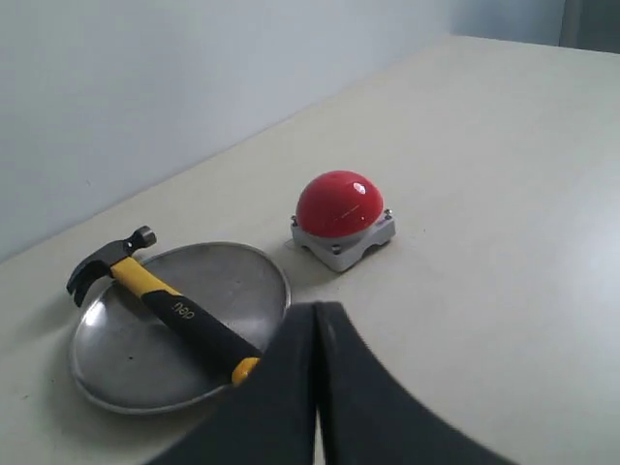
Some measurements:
The camera is separated from the spot at pixel (x=148, y=295) by 43.7 cm.
Of the hammer seen at (x=165, y=302) and the spot at pixel (x=606, y=188), the shallower in depth is the hammer seen at (x=165, y=302).
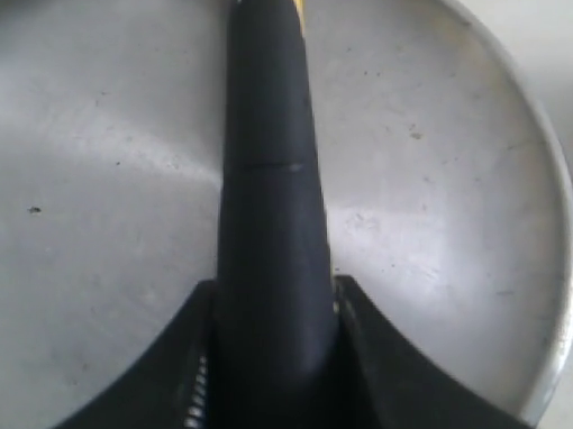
The camera is separated from the plate seen at (x=79, y=206) by 15.7 cm.
Of the spot at pixel (x=199, y=218) and the spot at pixel (x=192, y=417), the shallower in depth is the spot at pixel (x=192, y=417).
